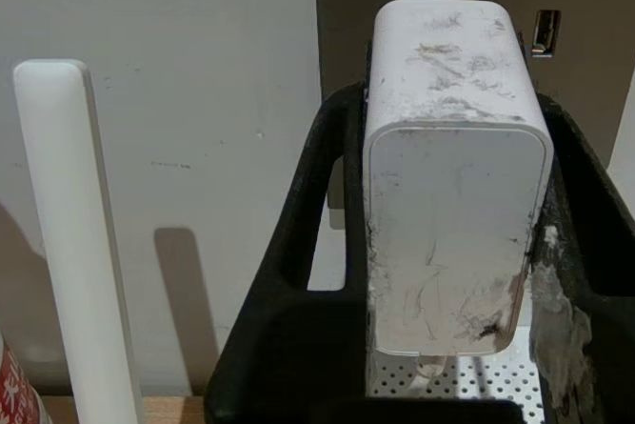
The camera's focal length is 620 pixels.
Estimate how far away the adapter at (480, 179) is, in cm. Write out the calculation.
Actual size ~ 3.1 cm
Edges: (363, 179), (549, 179)
Apparent size = 549 - 363 = 186 px
Distance from the camera = focal length * actual size / apparent size = 620 * 3.1 / 186 = 10.3 cm
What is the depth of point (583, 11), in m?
0.16
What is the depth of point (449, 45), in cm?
11.4
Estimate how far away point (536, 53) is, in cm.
16.2
